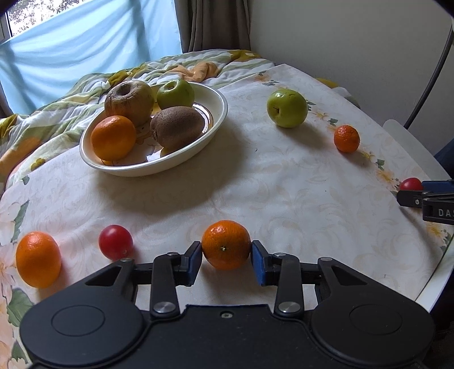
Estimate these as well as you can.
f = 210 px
A vertical partition drawn in the image halfway between the wrinkled brown apple at pixel (131, 99) and the small orange at pixel (226, 241) splits the picture in two. Which part holds the wrinkled brown apple at pixel (131, 99): left or right? Answer: left
When the red fruit at pixel (115, 240) is spotted before the small orange at pixel (226, 241) during a straight side-to-side glance across the photo, toward which side, left or right, is the glance moving? Answer: right
To get the bowl at pixel (147, 154) out of the picture by the longest sideways route, do I slide it right or left? Answer: right
With one ping from a sonar on the camera, would it pick up the echo off the small orange at pixel (226, 241) before the one off the wrinkled brown apple at pixel (131, 99)? Answer: yes
Were both items moved onto the same ray from the camera without changing their distances, which would be the occluder, the red fruit at pixel (115, 240) or the wrinkled brown apple at pixel (131, 99)? Answer: the red fruit
Suppose you tipped the photo onto its side so its top edge faced right. Which of the wrinkled brown apple at pixel (131, 99) or the red fruit at pixel (115, 240) would sit nearer the left edge? Answer: the red fruit
